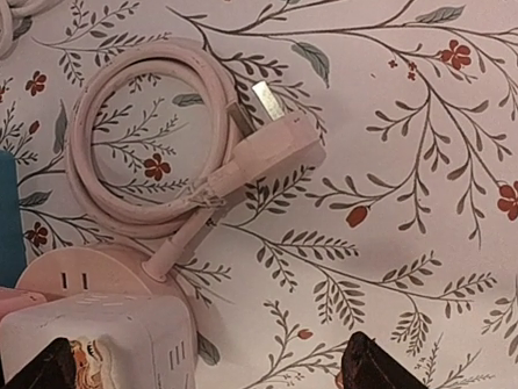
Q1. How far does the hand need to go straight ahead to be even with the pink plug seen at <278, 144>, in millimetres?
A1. about 84 mm

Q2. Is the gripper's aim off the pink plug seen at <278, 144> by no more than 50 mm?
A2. yes

